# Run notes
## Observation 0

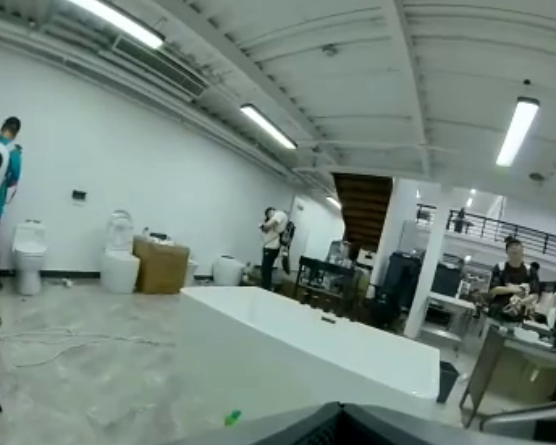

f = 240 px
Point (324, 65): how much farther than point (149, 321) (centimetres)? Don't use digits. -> thirty-seven centimetres
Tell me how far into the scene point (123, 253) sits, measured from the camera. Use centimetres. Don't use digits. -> three hundred nineteen centimetres
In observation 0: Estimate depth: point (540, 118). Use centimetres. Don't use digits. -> one hundred sixty-seven centimetres
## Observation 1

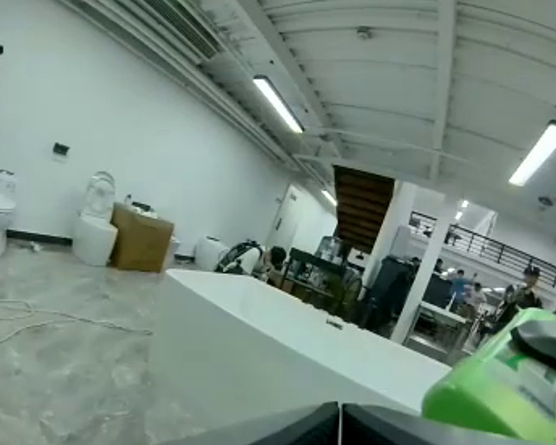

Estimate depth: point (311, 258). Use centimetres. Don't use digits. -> three hundred eighty-nine centimetres
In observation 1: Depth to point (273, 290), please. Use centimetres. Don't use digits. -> one hundred sixty-five centimetres
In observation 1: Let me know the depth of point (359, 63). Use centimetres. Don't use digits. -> two hundred forty-eight centimetres
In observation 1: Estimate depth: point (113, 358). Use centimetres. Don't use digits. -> one hundred seventeen centimetres
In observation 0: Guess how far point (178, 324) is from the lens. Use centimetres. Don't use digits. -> one hundred forty-two centimetres
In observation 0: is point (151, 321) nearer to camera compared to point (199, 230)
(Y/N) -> Y
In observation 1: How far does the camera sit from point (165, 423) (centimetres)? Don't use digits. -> eighty-three centimetres
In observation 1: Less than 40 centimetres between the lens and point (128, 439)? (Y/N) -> N
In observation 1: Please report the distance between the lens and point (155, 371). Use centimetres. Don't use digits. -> one hundred eleven centimetres
